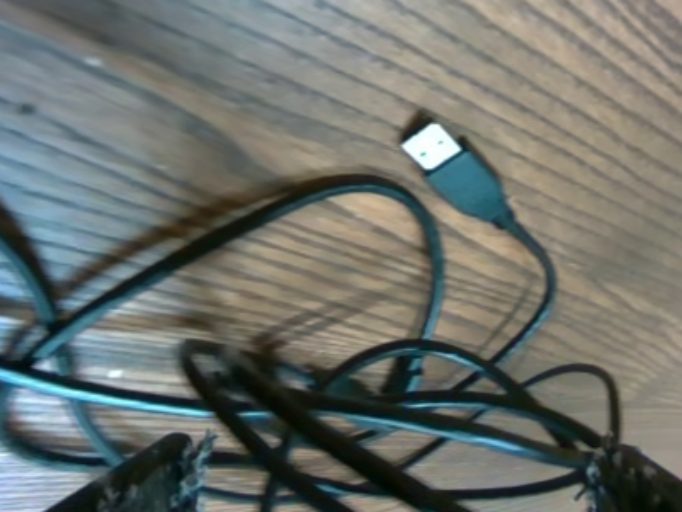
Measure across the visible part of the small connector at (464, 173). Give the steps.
Actual span ≈ 1.5 cm
Endpoints: (442, 195), (480, 158)
Apparent span = sqrt((480 - 442)^2 + (195 - 158)^2) = 53 px
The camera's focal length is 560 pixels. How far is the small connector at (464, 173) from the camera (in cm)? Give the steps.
Depth = focal length * actual span / apparent span = 560 * 1.5 / 53 = 15.8 cm
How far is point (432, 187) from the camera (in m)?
0.17
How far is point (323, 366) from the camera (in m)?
0.20
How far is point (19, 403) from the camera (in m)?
0.14
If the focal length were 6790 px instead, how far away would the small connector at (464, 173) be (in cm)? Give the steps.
Depth = focal length * actual span / apparent span = 6790 * 1.5 / 53 = 192.2 cm
